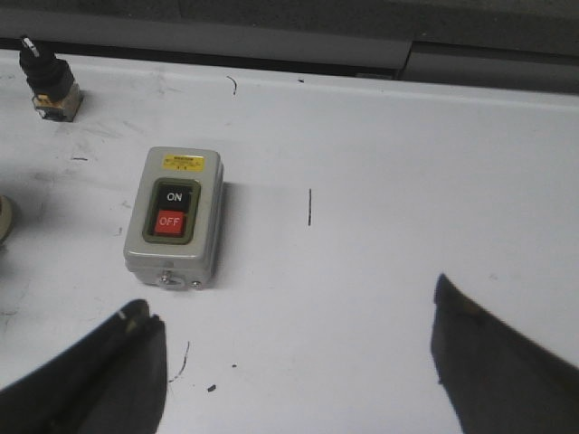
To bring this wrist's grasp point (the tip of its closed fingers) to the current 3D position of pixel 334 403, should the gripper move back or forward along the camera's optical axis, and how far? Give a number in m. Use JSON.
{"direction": "forward", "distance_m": 0.188}

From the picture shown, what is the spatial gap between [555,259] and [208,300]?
0.938ft

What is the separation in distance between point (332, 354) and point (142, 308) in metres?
0.24

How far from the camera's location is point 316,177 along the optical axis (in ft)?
1.32

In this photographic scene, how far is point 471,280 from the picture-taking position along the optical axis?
1.177ft

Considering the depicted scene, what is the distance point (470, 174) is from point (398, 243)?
0.11 metres

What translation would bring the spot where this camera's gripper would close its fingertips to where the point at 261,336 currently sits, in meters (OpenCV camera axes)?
(-0.021, 0.063, 0.208)

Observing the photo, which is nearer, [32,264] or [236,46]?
[32,264]

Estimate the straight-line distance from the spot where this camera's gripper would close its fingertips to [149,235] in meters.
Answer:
0.21

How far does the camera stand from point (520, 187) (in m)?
0.41

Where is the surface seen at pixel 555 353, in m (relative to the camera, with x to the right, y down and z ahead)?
(0.198, 0.109, 0.332)

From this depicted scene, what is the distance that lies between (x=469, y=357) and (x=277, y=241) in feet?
0.91

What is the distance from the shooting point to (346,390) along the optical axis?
31.0 cm

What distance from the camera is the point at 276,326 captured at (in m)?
0.33

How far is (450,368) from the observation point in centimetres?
10.3

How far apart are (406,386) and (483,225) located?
0.517 ft

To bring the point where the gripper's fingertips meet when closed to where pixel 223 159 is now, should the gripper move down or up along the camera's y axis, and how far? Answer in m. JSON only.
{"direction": "up", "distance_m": 0.075}

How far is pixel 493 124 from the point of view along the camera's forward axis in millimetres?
452

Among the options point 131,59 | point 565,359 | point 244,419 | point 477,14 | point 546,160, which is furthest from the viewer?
point 131,59

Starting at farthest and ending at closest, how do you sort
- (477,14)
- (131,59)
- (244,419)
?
1. (131,59)
2. (477,14)
3. (244,419)

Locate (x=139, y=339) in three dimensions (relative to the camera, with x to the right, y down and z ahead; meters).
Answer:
(-0.033, 0.030, 0.100)

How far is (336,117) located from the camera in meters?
0.44

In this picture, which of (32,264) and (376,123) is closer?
(32,264)

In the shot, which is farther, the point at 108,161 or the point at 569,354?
the point at 108,161

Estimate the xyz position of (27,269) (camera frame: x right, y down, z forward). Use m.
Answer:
(-0.196, 0.048, 0.340)

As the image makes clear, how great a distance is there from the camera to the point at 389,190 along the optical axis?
401 mm

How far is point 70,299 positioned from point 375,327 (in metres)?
0.23
